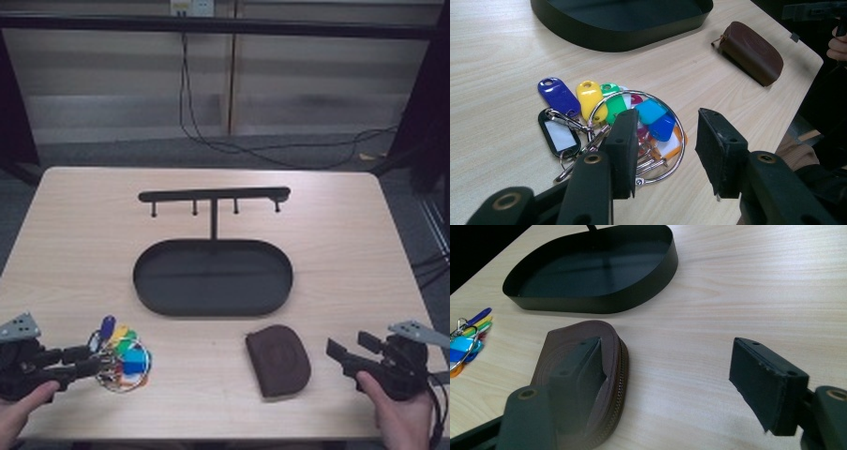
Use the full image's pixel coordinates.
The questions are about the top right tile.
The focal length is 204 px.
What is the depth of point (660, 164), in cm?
17.3
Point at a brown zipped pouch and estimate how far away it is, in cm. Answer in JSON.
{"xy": [752, 51], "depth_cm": 29.5}
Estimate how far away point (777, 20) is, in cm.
54.8
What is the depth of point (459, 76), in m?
0.157
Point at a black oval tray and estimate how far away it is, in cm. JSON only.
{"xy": [591, 39], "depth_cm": 21.2}
